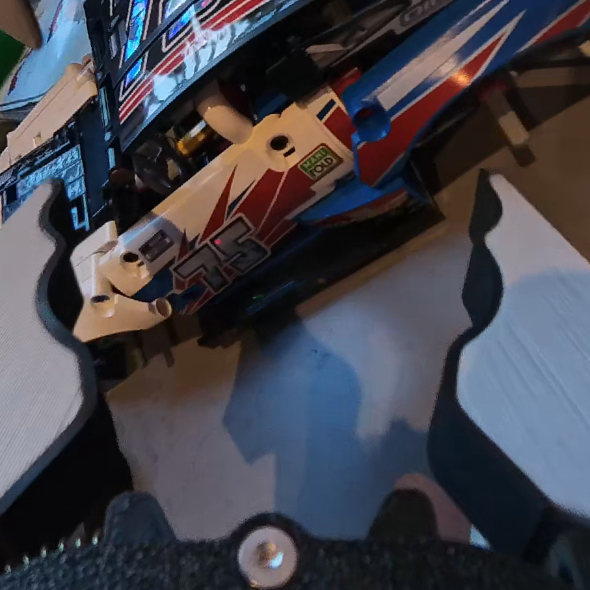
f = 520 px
est. distance the car at x=324, y=70 to the spot at x=395, y=264:
66 mm
viewer distance to the car at x=324, y=70:
117 mm
depth diff the spot at x=138, y=192 - the spot at x=61, y=526:
90 mm
the spot at x=568, y=229 distance to camera:
133 mm
